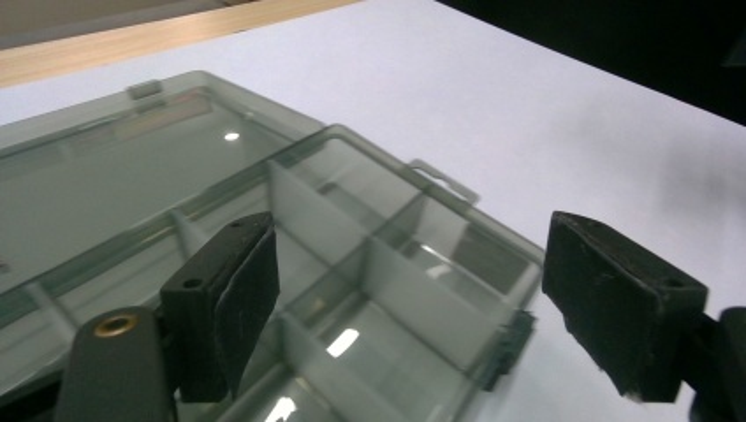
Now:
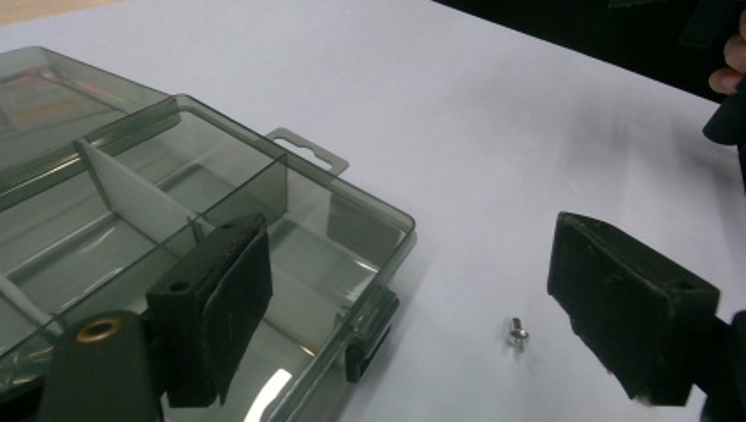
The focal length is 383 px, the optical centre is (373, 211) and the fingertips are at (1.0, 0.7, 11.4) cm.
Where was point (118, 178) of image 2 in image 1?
[301, 197]
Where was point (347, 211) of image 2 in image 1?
[479, 240]
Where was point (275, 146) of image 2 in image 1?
[418, 177]
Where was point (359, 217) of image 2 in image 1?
[491, 245]
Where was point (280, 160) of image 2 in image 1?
[424, 190]
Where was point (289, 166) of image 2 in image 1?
[431, 195]
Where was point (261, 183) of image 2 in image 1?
[411, 209]
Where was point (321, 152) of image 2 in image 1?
[454, 184]
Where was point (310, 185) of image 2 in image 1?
[448, 213]
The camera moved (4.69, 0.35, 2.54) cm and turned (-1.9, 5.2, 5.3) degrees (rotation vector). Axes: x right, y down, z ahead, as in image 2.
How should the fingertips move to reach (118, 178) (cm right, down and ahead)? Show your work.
Same point in image 1: (301, 197)
Lens distortion: small
Without the rotation = (301, 197) rotated by (1.9, -5.2, -5.3) degrees = (263, 192)
Parallax in x = 263 − 118 = 145 px
Pixels from centre = 263 − 373 = -110 px
Depth = (focal length × move right − pixels from centre × move ahead) ÷ parallax = (383 × 4.69 − (-110) × 2.54) ÷ 145 = (1796.27 − (-279.4)) ÷ 145 = 2075.67 ÷ 145 = 14.3 cm
Right of the camera = (x − centre x) × depth ÷ focal length = (118 − 373) × 14.3 ÷ 383 = -9.5 cm
Down from the camera = (y − centre y) × depth ÷ focal length = (178 − 211) × 14.3 ÷ 383 = -1.2 cm
Offset = (right, down, depth) − fingertips = (-9.5, -1.2, 14.3) − (1.0, 0.7, 11.4) = (-10.5, -1.9, 2.9) cm
Between the fingers? no
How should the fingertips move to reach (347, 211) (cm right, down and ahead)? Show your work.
Same point in image 1: (479, 240)
Lens distortion: small
Without the rotation = (479, 240) rotated by (1.9, -5.2, -5.3) degrees = (444, 219)
Parallax in x = 444 − 347 = 97 px
Pixels from centre = 444 − 373 = 71 px
Depth = (focal length × move right − pixels from centre × move ahead) ÷ parallax = (383 × 4.69 − 71 × 2.54) ÷ 97 = (1796.27 − 180.34) ÷ 97 = 1615.93 ÷ 97 = 16.7 cm
Right of the camera = (x − centre x) × depth ÷ focal length = (347 − 373) × 16.7 ÷ 383 = -1.1 cm
Down from the camera = (y − centre y) × depth ÷ focal length = (211 − 211) × 16.7 ÷ 383 = 0.0 cm
Offset = (right, down, depth) − fingertips = (-1.1, 0.0, 16.7) − (1.0, 0.7, 11.4) = (-2.1, -0.7, 5.3) cm
Between the fingers? no
